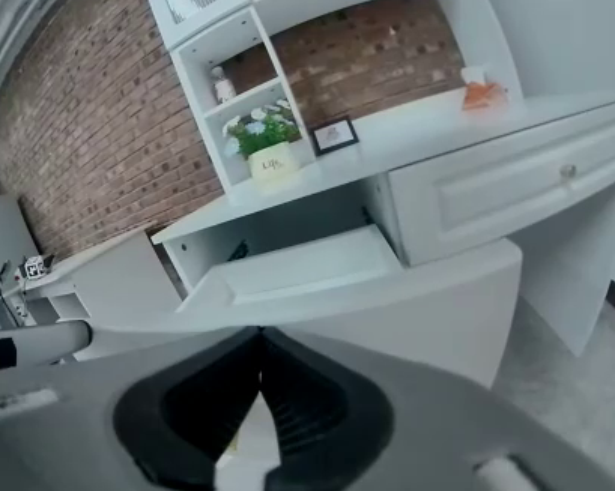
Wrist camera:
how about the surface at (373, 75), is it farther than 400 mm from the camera Yes.
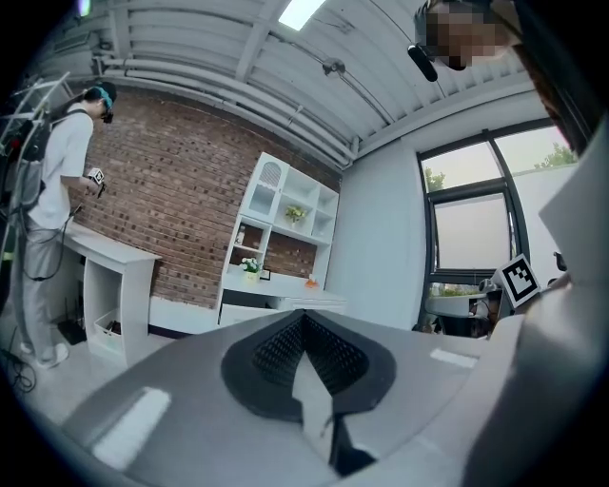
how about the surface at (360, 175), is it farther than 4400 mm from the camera No.
